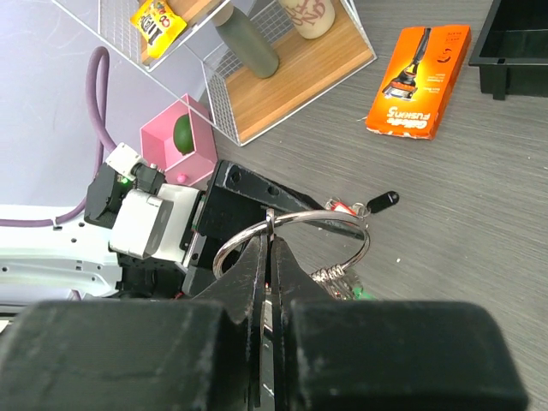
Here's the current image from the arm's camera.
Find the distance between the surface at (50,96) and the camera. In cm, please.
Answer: 63.9cm
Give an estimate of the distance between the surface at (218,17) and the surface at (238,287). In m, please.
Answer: 0.597m
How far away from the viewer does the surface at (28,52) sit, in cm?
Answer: 58.7cm
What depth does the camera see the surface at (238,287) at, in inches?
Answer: 3.5in
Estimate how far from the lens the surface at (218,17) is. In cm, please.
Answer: 57.0cm
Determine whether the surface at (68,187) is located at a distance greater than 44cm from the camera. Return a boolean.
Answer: true
